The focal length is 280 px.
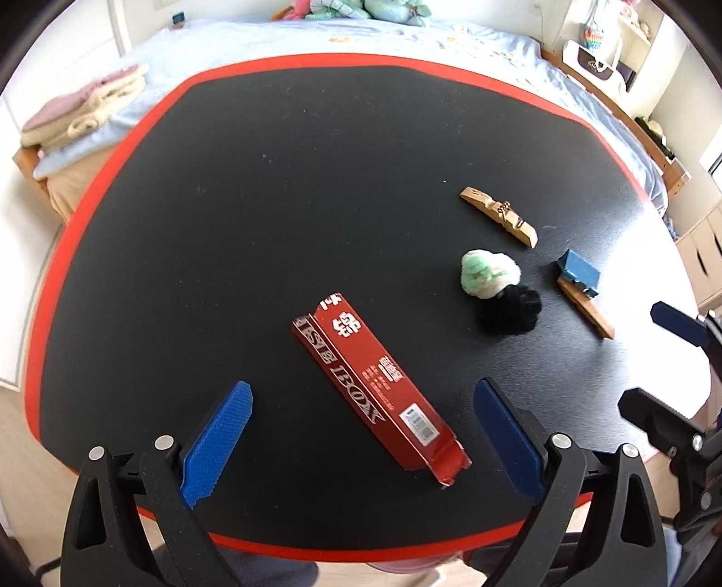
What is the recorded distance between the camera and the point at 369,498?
94mm

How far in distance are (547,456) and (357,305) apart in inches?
3.99

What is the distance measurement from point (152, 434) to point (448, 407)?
0.14m

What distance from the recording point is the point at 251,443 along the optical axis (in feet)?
0.33

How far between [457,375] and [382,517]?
0.239 ft

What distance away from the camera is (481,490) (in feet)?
0.31

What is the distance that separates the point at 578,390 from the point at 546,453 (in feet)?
0.30

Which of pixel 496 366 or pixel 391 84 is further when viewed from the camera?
pixel 391 84

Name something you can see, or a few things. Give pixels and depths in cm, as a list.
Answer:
- green-white wad (490, 274): 12.4 cm
- blue clip (578, 271): 13.7 cm
- wooden clothespin (500, 216): 15.7 cm
- long red box (378, 384): 10.2 cm
- black fuzzy ball (509, 311): 12.0 cm

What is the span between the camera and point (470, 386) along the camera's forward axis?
11.7cm

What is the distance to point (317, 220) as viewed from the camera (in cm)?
15.2

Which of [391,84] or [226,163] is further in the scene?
[391,84]

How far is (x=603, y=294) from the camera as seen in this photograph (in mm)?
147

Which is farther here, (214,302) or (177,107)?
(177,107)

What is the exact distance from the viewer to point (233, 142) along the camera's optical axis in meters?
0.18

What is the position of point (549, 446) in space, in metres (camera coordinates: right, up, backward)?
(0.057, -0.045, -0.061)

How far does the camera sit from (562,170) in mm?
207

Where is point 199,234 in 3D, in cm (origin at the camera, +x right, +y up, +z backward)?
(-9.6, 3.6, -14.4)
